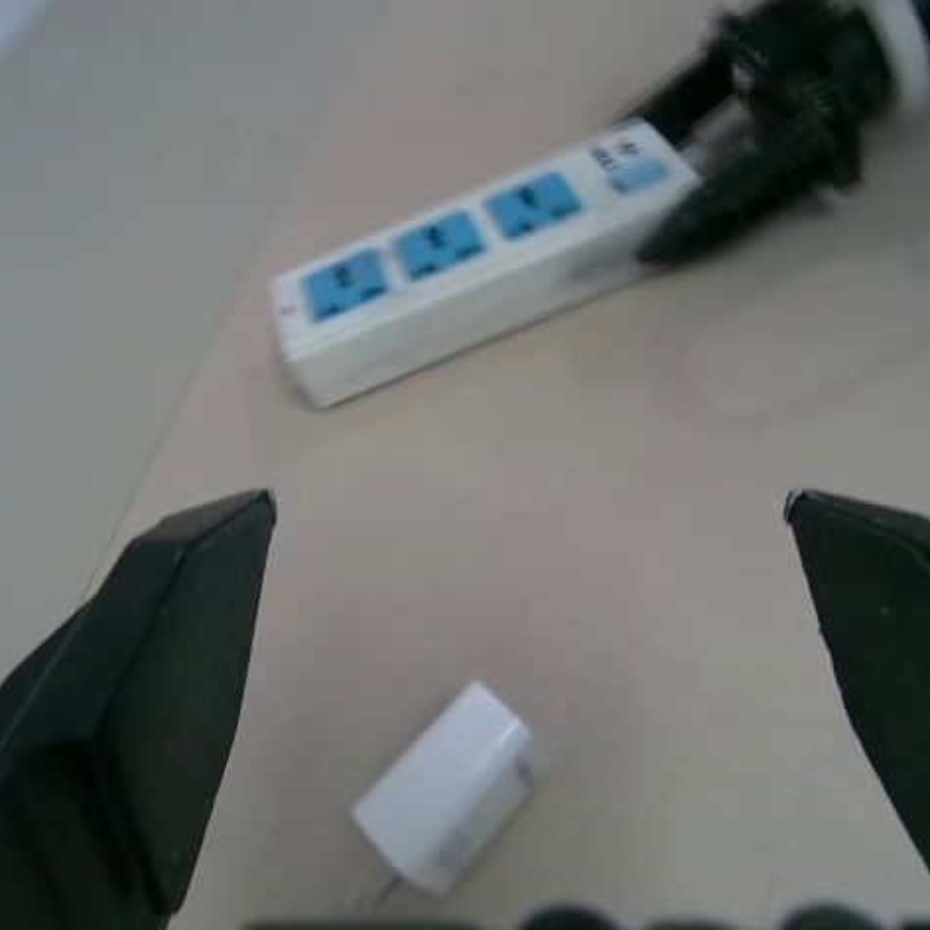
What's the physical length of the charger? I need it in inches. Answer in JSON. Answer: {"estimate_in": 1.9}
